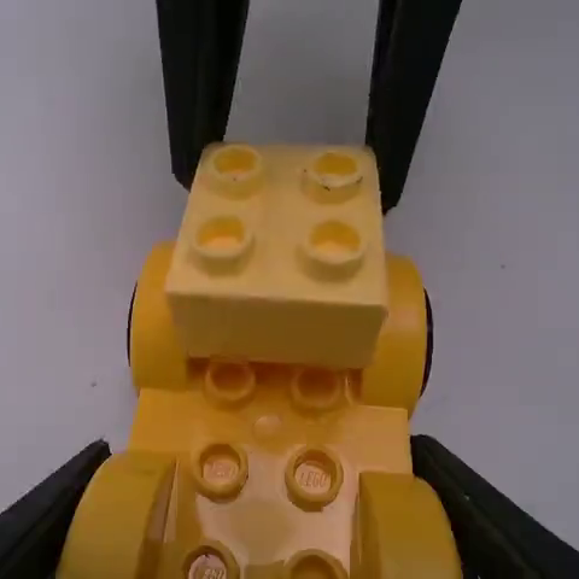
**What's the pale yellow block at (278, 259)'s width?**
33mm.

